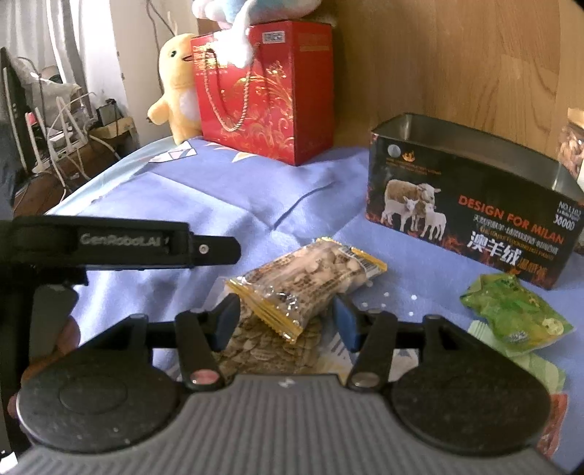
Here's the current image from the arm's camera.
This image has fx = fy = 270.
range the yellow-edged nut packet at (310, 281) to the green packet at (511, 311) = 13.7 cm
range the blue cloth at (226, 194) to the black tin box at (471, 205) = 24.5 cm
range pixel (290, 338) to pixel (282, 417) = 9.9 cm
range pixel (123, 230) to pixel (320, 137) = 33.6 cm
